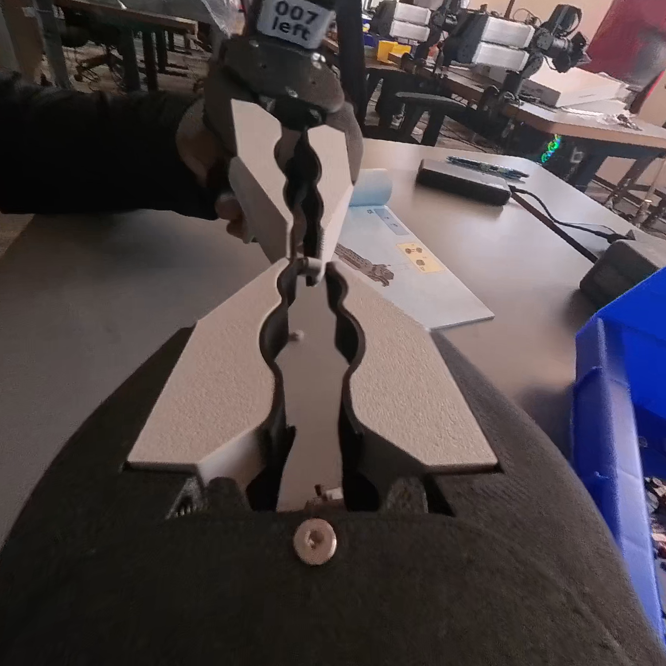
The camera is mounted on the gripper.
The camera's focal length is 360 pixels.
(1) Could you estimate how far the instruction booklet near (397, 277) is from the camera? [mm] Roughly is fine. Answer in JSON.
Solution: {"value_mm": 327}
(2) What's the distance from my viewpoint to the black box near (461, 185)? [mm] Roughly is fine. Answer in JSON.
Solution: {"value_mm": 495}
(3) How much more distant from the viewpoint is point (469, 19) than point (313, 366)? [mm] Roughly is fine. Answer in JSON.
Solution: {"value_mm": 744}
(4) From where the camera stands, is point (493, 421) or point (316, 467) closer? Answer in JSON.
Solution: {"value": "point (493, 421)"}
